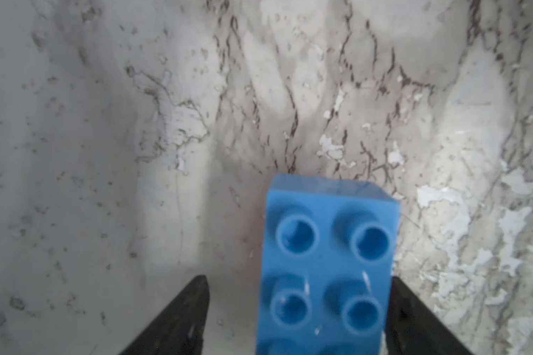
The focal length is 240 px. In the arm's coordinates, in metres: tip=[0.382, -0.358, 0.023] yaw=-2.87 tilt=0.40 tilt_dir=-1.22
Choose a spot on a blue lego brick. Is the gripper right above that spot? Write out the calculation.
Blue lego brick: at (331, 222)
Spot straight below the gripper: (294, 285)
Offset right in the image ≈ 0.012 m
Offset up in the image ≈ 0.033 m
Image right, in the arm's axes = (cos(yaw), sin(yaw)) = (cos(-2.87), sin(-2.87)) = (-0.963, -0.268)
Image up, in the arm's axes = (-sin(yaw), cos(yaw)) = (0.268, -0.963)
Move = offset right × image right + offset up × image up = 0.012 × (-0.963, -0.268) + 0.033 × (0.268, -0.963) = (-0.003, -0.035) m
New position = tip + move = (0.382, -0.358) + (-0.003, -0.035) = (0.379, -0.393) m
Distance to move = √((-0.003)² + (-0.035)²) = 0.035 m
Lined up (within 0.02 m)? 0.035 ≥ 0.02, so no
